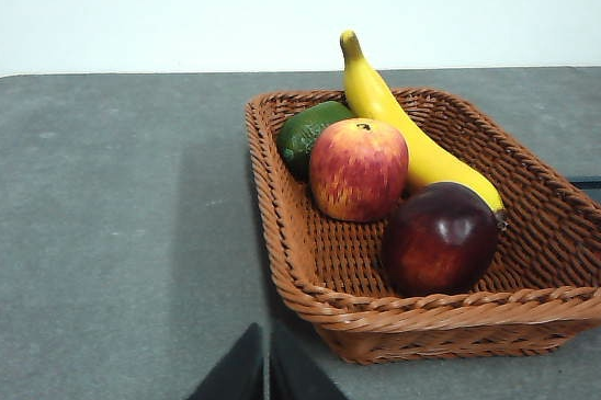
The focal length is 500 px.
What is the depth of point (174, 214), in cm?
39.1
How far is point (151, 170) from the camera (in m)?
0.45
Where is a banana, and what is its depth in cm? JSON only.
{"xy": [370, 96], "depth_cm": 41.0}
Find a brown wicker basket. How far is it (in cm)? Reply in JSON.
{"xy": [542, 293], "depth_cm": 22.5}
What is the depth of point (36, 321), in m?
0.29
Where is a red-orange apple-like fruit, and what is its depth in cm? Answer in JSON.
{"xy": [360, 153], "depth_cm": 32.9}
